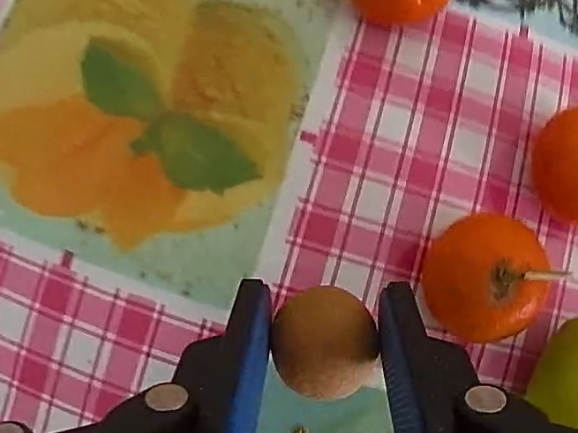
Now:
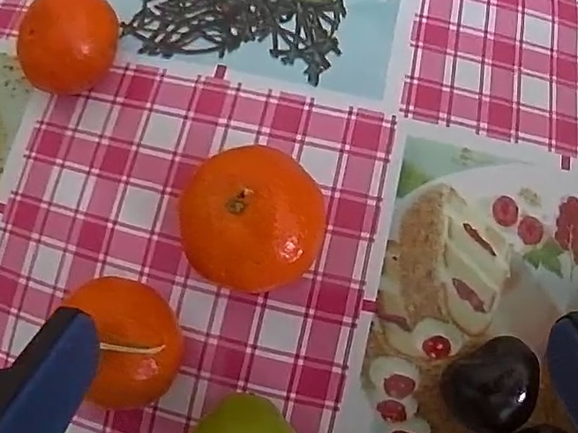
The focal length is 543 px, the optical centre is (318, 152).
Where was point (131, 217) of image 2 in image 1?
[462, 156]
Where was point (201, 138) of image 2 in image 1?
[517, 88]
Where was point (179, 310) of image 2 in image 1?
hidden
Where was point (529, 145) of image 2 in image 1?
out of view
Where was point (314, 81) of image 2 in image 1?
out of view
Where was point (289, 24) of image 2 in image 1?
out of view
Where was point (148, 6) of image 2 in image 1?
out of view
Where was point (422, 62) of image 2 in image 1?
out of view
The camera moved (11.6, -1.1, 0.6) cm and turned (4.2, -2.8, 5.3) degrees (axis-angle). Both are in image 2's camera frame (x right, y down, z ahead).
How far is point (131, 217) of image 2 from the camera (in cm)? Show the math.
In image 1: (462, 156)
Lens distortion: too large to triangulate
Depth by eye ≈ 16.5 cm
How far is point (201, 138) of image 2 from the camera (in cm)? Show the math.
In image 1: (517, 88)
Lens distortion: too large to triangulate
Depth by eye ≈ 17.5 cm
